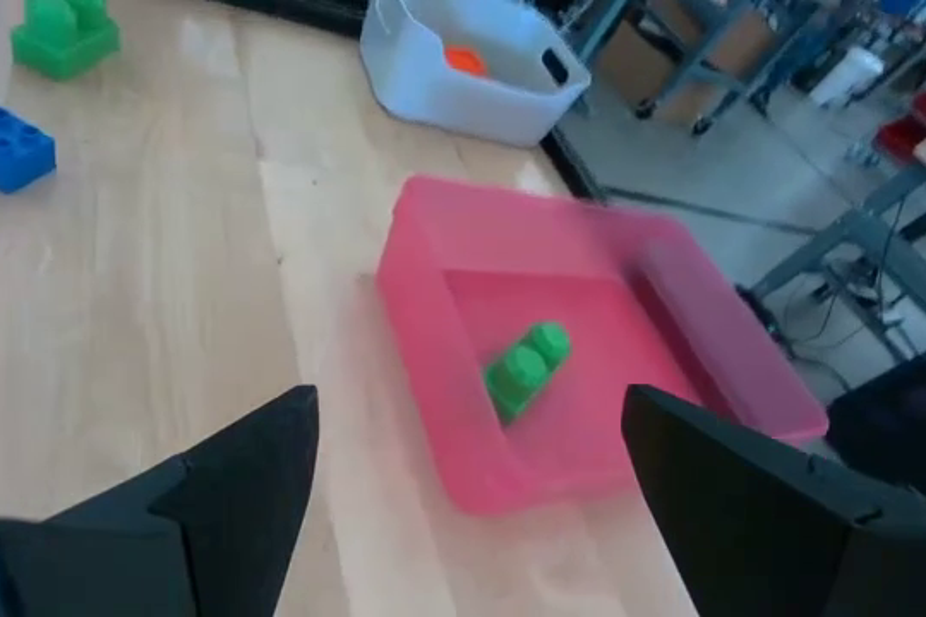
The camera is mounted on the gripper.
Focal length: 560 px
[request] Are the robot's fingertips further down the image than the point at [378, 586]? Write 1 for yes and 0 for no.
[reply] 0.
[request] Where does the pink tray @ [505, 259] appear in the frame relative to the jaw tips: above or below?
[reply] The pink tray @ [505, 259] appears above the jaw tips in the frame.
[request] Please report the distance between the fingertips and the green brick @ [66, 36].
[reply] It measures 346 millimeters.
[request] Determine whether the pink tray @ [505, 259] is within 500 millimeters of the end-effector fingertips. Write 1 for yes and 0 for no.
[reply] 1
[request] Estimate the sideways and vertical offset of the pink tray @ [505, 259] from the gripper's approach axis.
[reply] The sideways and vertical offset from the gripper's axis to the pink tray @ [505, 259] is 50 millimeters to the right and 45 millimeters down.
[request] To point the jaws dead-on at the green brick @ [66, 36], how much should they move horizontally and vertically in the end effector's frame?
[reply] It's 213 millimeters to the left and 93 millimeters up in the gripper's frame.
